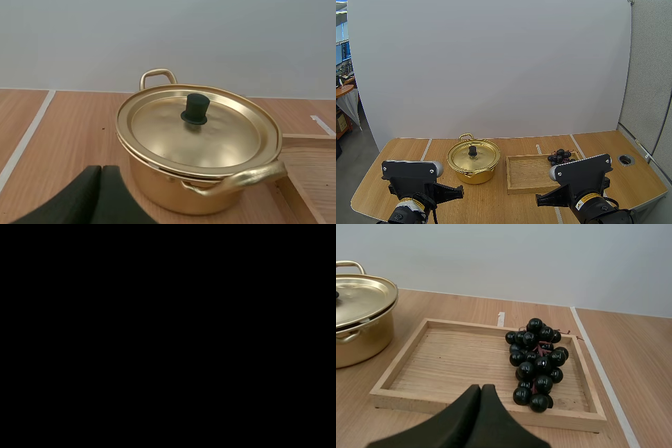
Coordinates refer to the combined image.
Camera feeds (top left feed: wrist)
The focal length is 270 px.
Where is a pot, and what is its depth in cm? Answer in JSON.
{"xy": [203, 176], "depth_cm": 21.5}
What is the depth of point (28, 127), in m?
0.399
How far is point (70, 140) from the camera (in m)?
0.374
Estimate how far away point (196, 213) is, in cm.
26.4
